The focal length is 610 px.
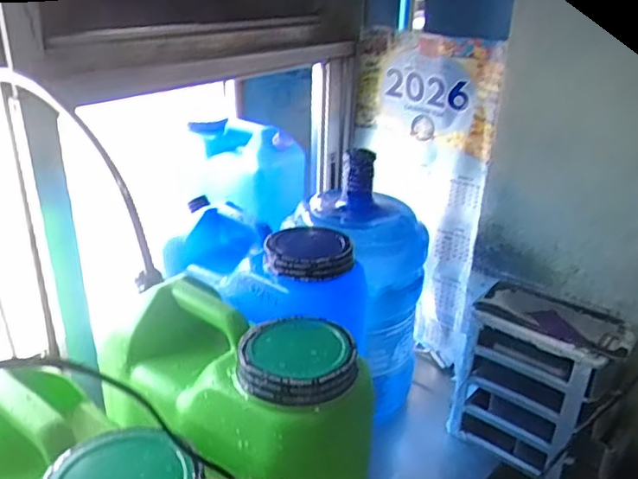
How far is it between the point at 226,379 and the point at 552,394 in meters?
0.587

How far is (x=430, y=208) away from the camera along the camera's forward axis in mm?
1246

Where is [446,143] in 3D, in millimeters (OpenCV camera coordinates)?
(246, -184, 1172)

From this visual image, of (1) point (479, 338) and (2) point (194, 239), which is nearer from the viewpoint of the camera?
(2) point (194, 239)

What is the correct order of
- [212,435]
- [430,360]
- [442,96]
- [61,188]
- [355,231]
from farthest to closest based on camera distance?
1. [430,360]
2. [442,96]
3. [355,231]
4. [61,188]
5. [212,435]

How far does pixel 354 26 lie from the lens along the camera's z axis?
4.012 ft

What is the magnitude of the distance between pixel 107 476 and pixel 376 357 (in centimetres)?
68.9

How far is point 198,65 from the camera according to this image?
40.19 inches

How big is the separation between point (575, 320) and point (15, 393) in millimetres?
815

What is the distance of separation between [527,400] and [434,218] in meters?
0.412

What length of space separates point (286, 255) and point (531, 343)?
44.1cm

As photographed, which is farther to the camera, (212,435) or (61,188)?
(61,188)

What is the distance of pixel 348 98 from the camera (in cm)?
128.3

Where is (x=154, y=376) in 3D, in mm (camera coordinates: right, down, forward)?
(-183, 152, 674)

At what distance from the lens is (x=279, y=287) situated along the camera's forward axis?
0.794 m

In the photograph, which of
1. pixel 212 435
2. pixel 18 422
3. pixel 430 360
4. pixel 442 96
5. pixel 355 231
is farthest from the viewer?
pixel 430 360

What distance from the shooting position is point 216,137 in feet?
4.705

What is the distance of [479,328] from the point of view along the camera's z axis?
3.392ft

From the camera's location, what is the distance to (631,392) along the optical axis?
37.23 inches

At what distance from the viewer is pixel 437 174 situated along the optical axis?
3.955 feet

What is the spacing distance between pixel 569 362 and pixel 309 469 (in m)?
0.518

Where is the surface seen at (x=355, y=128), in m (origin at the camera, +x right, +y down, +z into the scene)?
(0.079, -0.239, 1.308)

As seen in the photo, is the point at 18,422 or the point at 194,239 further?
the point at 194,239
